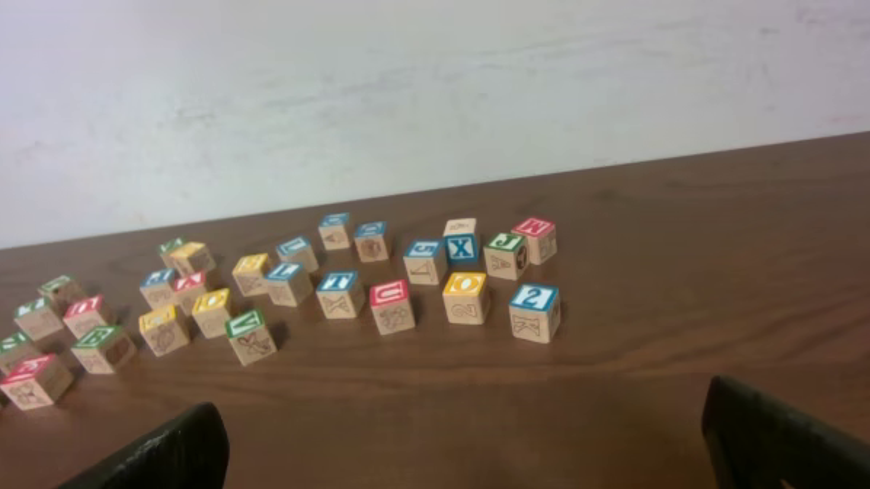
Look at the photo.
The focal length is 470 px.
Of the two upright gridlines in a rule-of-thirds overlay, which one, right or left, is closer to the small green-lettered wooden cube @ x=248, y=334?
(A) left (B) right
(A)
Suppose the right side of the image were blacked out. Would the yellow-faced cube @ x=165, y=334 be hidden?
(A) yes (B) no
(B)
Suppose a robot must pull the yellow-faced cube @ x=165, y=334, not push it, so it ends up further off-centre in the image. Which side of the yellow-faced cube @ x=165, y=334 should the gripper hold, right or left?
(A) right (B) left
(B)
